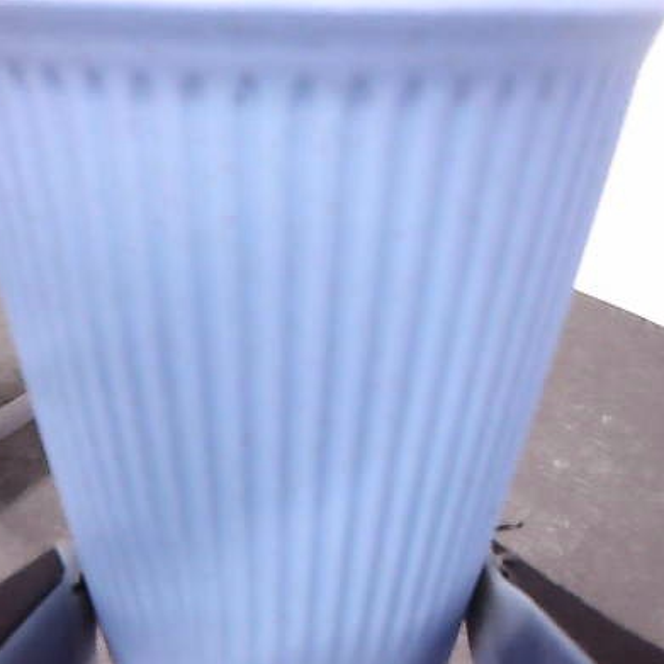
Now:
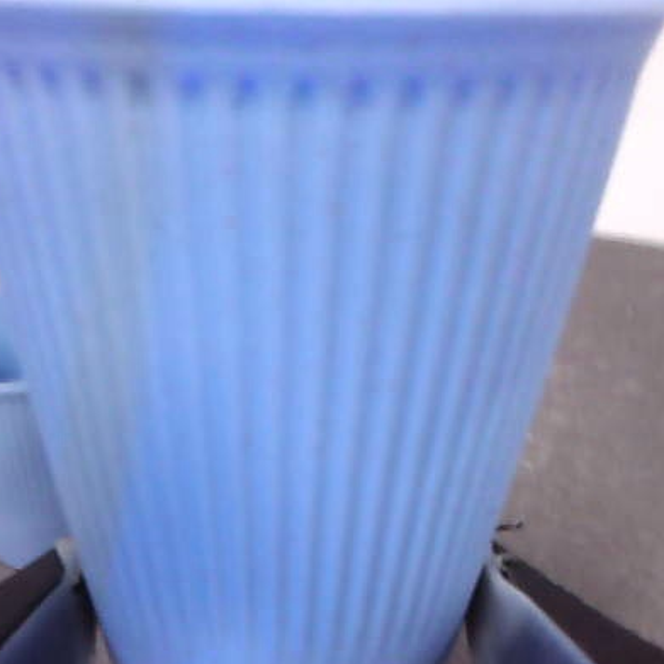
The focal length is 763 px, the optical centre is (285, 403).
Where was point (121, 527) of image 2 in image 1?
moved
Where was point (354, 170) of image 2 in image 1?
moved
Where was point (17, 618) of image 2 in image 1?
on the gripper
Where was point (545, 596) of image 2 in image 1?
on the gripper
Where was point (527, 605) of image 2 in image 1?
on the gripper
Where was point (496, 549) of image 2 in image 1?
on the gripper
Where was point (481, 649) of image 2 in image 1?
on the gripper
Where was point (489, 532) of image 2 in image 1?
on the gripper
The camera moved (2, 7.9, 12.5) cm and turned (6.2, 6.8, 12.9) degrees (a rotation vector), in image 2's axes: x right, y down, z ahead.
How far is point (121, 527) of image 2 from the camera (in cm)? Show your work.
Match in image 1: it moved, so can't triangulate
Estimated depth ≈ 8.7 cm
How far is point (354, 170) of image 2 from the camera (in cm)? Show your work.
Match in image 1: it moved, so can't triangulate
Estimated depth ≈ 5.8 cm
